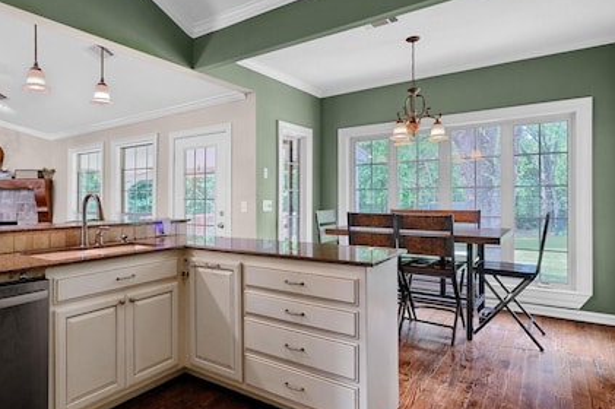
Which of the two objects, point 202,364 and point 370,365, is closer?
point 370,365

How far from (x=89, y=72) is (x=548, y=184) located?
505 cm

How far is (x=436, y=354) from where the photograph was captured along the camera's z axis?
3.17 m

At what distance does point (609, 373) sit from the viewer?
2.97 meters

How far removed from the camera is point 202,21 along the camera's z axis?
314 centimetres

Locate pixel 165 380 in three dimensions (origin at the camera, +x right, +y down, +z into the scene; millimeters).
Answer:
(-946, 1158, 2428)

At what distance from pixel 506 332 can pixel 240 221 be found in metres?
2.74

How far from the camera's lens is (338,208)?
536 cm

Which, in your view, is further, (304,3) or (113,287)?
(304,3)

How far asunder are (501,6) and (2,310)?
3.89 metres

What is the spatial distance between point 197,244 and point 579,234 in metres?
3.70

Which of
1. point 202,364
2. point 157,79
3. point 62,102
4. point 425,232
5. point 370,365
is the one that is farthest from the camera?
point 62,102

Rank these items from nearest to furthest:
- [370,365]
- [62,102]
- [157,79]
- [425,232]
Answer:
1. [370,365]
2. [425,232]
3. [157,79]
4. [62,102]

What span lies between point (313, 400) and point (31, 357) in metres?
1.41

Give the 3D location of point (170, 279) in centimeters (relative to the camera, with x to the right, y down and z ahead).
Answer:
(-91, 49, 241)

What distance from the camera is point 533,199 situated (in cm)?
434

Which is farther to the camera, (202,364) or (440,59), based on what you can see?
(440,59)

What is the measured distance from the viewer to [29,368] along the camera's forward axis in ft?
5.39

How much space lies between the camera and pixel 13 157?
614cm

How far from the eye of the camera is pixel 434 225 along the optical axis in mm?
3079

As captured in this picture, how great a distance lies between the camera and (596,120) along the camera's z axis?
4029 millimetres

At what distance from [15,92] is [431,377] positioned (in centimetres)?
582

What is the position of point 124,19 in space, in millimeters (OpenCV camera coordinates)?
(-1356, -1362, 2628)
